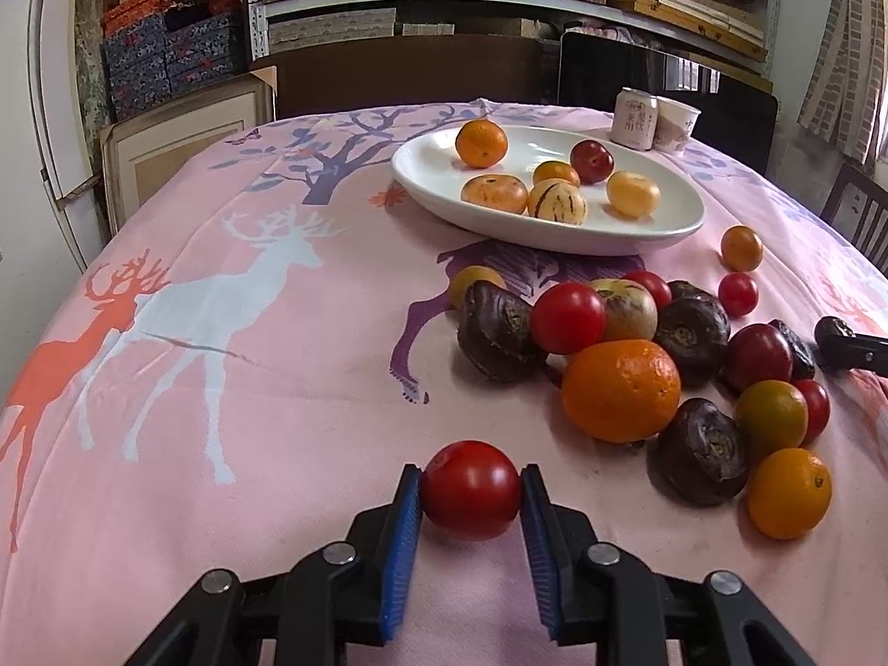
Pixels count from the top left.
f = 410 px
Input: In standard image coordinates, where y grows downward, which of the large orange at (621,391) or the paper cup has the larger y value?
A. the paper cup B. the large orange
Output: B.
Input: In this photo, which edge of the glossy red tomato at (469,486) faces toward the large orange at (621,391): right or left?
A. right B. left
Output: A.
Input: Would shoving the paper cup leftward bring it closer to the middle of the picture?
A. no B. yes
Output: B.
Input: If someone viewed this photo upside down, would the glossy red tomato at (469,486) look lower than the paper cup to them?
A. no B. yes
Output: A.
Input: If I want to set a napkin beside the glossy red tomato at (469,486) on the side facing the paper cup, which side of the glossy red tomato at (469,486) is that in the image, right or left?
A. left B. right
Output: B.
Input: Suppose a depth sensor's output is colored so far things are bright and near things are dark. Which of the paper cup or the large orange at (621,391) shows up brighter?
A. the large orange B. the paper cup
Output: B.
